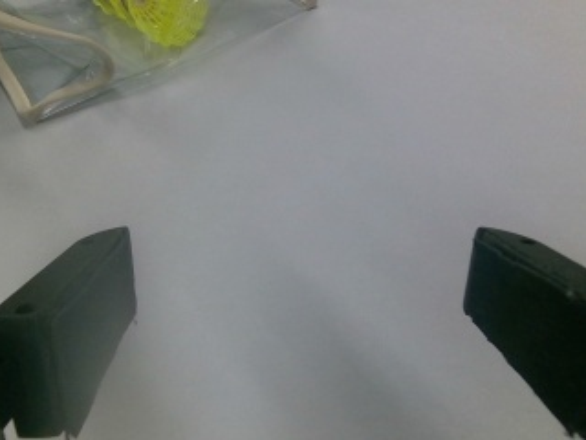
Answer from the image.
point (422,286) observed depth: 17.4cm
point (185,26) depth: 30.2cm
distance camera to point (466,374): 15.2cm
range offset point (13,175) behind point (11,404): 16.9cm
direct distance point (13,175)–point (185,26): 16.7cm
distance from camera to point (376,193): 20.7cm
